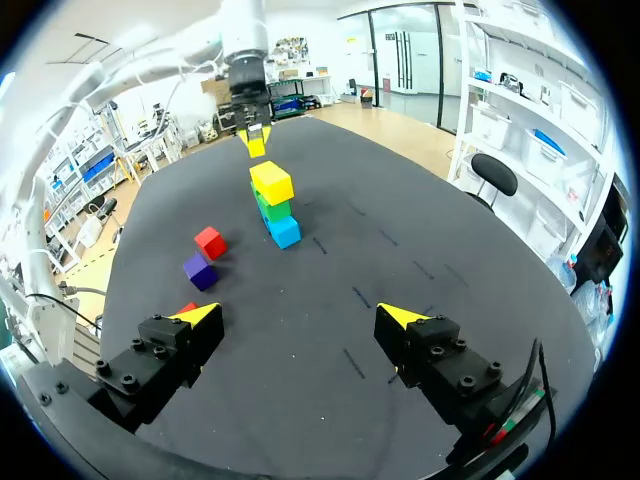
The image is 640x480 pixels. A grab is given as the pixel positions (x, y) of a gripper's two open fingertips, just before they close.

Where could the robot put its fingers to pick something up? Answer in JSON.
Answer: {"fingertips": [[191, 253], [238, 242]]}

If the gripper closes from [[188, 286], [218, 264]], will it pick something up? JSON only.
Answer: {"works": true}

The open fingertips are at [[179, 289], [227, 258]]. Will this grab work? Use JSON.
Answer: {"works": true}

